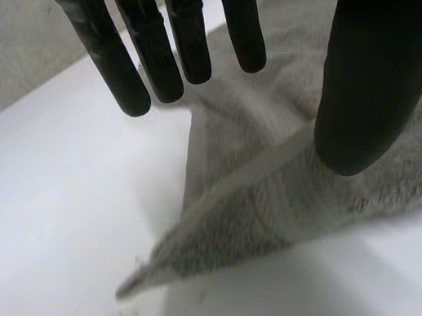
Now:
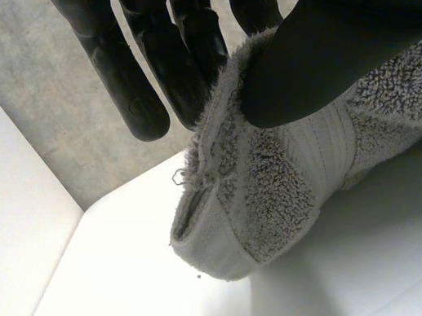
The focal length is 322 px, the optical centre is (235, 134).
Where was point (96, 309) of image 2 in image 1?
out of view
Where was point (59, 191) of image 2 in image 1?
out of view
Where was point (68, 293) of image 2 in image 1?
out of view
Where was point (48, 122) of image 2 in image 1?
out of view
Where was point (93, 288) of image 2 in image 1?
out of view
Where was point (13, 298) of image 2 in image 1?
out of view
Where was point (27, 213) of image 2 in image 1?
out of view
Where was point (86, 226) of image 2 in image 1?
out of view
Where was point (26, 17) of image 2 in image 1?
out of view
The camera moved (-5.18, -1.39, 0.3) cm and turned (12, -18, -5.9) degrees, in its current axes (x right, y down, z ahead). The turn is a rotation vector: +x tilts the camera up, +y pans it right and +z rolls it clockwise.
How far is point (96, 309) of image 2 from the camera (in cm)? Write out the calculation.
In image 1: out of view, so can't triangulate
Depth by eye ≈ 36.4 cm
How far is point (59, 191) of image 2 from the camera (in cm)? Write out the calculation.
In image 1: out of view, so can't triangulate
Depth by eye ≈ 63.7 cm
